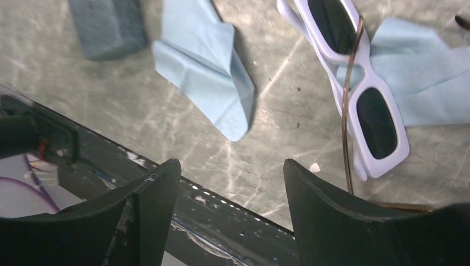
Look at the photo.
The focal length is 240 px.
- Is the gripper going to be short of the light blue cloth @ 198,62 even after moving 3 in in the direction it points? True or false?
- True.
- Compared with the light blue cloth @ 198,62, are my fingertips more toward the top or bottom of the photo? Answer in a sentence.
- The fingertips are nearer the bottom of the photo than the light blue cloth @ 198,62.
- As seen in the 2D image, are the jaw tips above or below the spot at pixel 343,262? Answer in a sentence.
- The jaw tips appear above the spot at pixel 343,262 in the 2D image.
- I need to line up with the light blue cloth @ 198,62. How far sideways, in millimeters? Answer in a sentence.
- Seen from the wrist camera, the light blue cloth @ 198,62 is offset from the fingertips by 36 mm to the left.
